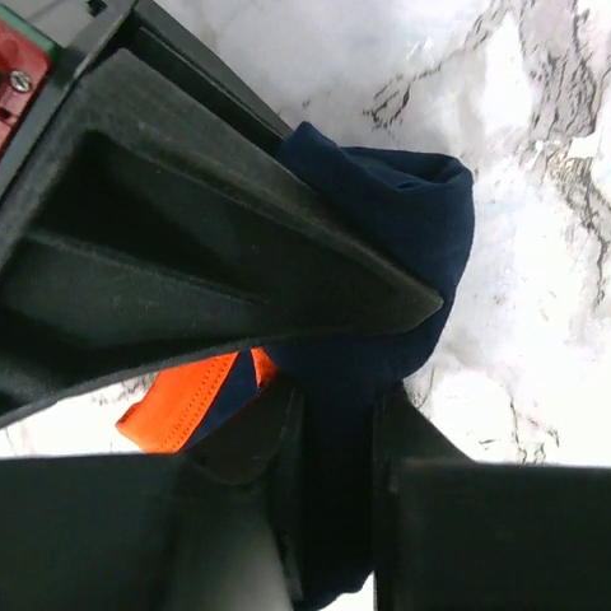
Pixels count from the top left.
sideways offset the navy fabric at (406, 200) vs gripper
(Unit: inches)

Close to 0.6 inches to the right.

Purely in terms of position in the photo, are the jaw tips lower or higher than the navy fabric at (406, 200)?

In the photo, the jaw tips appear lower than the navy fabric at (406, 200).

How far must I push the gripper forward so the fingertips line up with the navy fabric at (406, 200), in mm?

6 millimeters.

